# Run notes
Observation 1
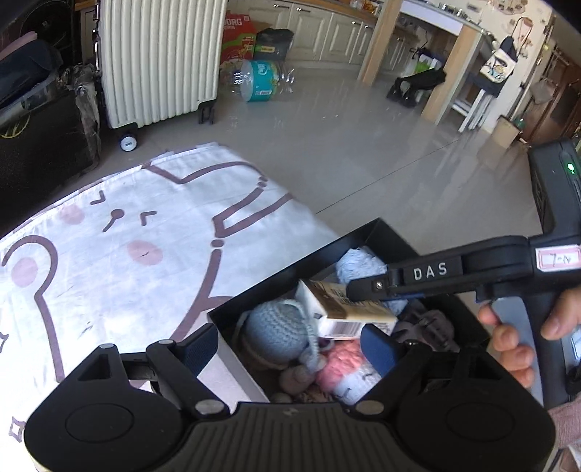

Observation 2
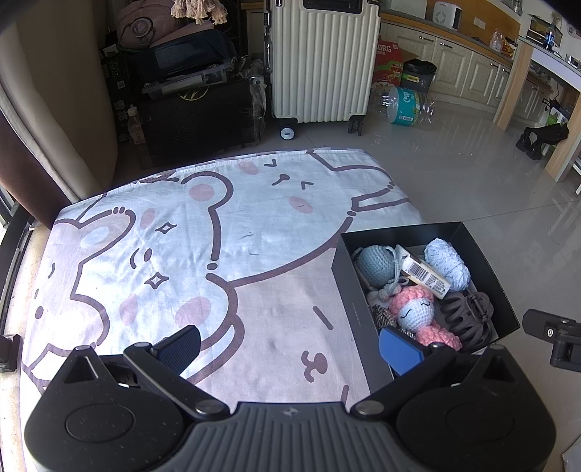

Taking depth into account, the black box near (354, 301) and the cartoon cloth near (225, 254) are 0.190 metres apart.
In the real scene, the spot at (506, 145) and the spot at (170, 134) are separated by 1.727 metres, point to point.
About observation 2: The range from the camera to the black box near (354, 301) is 0.285 metres.
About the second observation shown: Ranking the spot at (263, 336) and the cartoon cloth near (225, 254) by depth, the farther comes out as the cartoon cloth near (225, 254).
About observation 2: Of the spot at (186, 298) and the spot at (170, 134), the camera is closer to the spot at (186, 298).
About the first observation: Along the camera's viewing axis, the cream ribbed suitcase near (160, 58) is 0.491 metres out.
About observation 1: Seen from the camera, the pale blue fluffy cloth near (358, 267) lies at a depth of 0.260 metres.
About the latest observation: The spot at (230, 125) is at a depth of 0.745 metres.
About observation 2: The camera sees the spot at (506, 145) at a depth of 1.096 metres.
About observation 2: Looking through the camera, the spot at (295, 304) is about 0.329 metres away.
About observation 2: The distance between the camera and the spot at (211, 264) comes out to 0.362 metres.
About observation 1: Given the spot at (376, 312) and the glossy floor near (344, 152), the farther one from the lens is the glossy floor near (344, 152).
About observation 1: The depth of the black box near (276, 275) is 0.203 metres.
